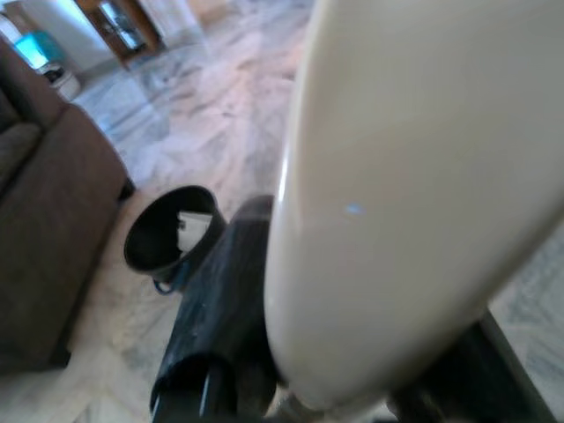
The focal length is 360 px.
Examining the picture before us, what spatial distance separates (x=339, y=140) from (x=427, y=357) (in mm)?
48

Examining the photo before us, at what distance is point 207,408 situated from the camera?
82mm

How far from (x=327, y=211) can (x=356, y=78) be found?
0.03 m

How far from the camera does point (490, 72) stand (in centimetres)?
6.2

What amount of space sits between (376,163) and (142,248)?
39.13 inches

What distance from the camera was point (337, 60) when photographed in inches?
2.77

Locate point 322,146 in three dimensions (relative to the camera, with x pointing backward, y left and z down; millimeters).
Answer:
(-71, -8, -12)

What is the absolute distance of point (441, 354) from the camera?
78 mm

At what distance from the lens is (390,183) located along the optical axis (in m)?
0.07

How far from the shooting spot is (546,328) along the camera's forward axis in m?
0.72

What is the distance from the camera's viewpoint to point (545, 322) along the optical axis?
72.8cm

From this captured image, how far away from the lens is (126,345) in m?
1.06

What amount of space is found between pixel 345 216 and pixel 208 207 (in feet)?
3.11

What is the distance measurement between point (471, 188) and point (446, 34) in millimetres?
27

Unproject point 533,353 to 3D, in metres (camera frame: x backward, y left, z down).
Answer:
(-0.704, -0.495, 0.285)

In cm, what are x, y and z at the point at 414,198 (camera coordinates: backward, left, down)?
(-6.5, -2.4, -0.2)

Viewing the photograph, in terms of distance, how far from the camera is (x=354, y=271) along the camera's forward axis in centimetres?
6.9
